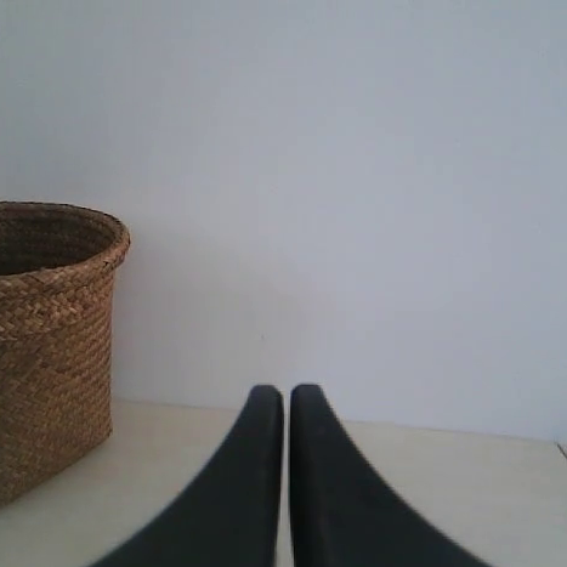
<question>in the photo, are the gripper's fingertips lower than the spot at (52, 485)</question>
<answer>No.</answer>
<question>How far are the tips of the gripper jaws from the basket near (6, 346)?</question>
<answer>Close to 440 mm.</answer>
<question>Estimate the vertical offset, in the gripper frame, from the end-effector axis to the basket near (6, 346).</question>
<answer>You'd move 161 mm down.</answer>
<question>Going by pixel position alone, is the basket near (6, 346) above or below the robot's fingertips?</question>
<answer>The basket near (6, 346) appears above the robot's fingertips in the photo.</answer>
